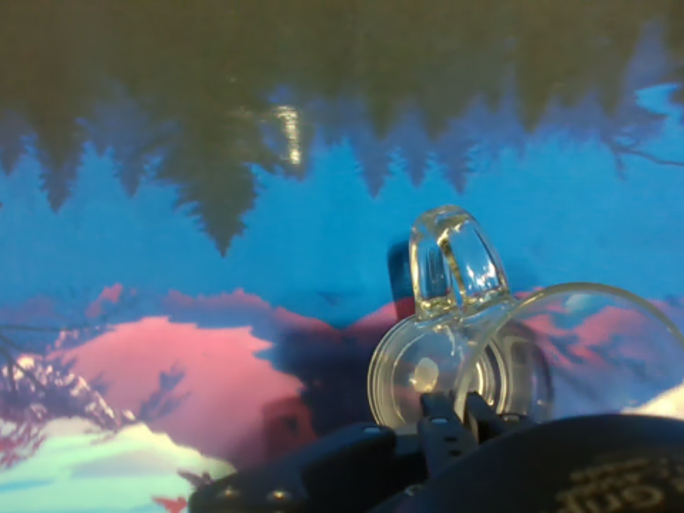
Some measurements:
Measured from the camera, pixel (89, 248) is 35cm away.
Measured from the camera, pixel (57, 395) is 35cm away.
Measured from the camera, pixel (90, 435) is 36cm away.
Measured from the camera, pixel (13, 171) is 34cm away.
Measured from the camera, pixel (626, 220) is 37cm away.
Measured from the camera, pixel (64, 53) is 34cm away.
